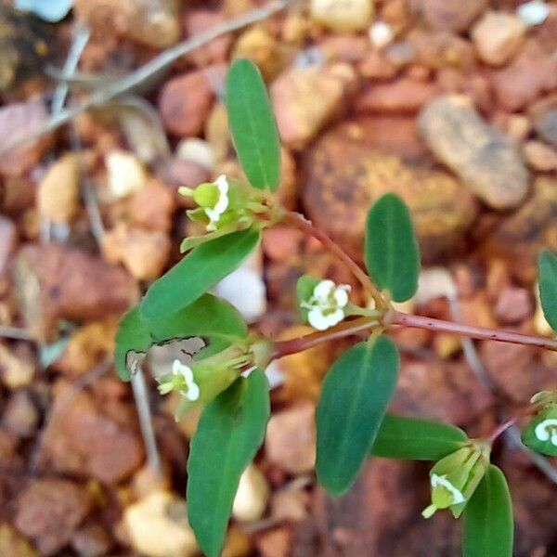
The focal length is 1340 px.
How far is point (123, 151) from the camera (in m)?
0.147
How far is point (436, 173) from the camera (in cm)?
13.6
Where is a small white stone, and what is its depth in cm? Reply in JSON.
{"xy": [245, 289], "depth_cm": 13.8}
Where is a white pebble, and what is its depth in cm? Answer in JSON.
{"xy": [124, 174], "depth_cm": 14.5}
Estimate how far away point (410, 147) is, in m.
0.139
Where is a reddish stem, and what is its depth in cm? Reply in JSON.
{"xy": [322, 337], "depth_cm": 9.5}
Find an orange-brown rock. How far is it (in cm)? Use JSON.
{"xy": [373, 178], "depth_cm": 13.6}
